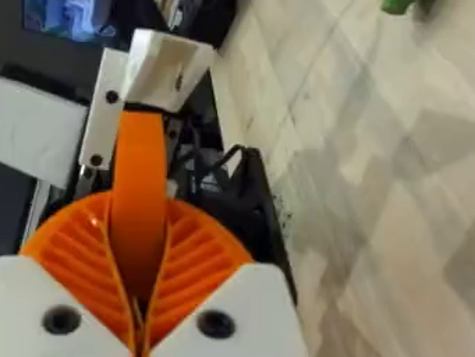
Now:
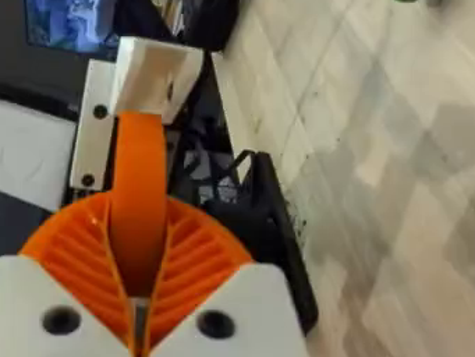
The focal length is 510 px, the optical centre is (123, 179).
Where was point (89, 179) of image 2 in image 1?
[98, 159]
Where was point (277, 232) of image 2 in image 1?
[264, 224]
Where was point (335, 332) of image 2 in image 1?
[312, 317]
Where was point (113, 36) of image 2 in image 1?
[108, 27]
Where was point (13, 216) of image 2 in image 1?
out of view
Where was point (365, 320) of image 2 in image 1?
[340, 305]
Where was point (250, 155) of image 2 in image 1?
[240, 150]
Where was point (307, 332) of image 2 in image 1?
hidden
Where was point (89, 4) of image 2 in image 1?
out of view
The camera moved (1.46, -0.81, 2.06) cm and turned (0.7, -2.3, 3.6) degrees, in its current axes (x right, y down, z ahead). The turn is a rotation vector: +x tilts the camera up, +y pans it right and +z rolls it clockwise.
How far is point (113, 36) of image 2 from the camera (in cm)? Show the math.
In image 1: (108, 27)
Lens distortion: small
Corrected for the turn = (108, 27) rotated by (-0.7, 2.3, -3.6) degrees = (119, 34)
Shift in x = 119 - 113 = 6 px, too small to triangulate
Estimated depth ≈ 177.5 cm
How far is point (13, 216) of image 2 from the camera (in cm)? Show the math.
In image 1: out of view, so can't triangulate
Estimated depth ≈ 268.9 cm
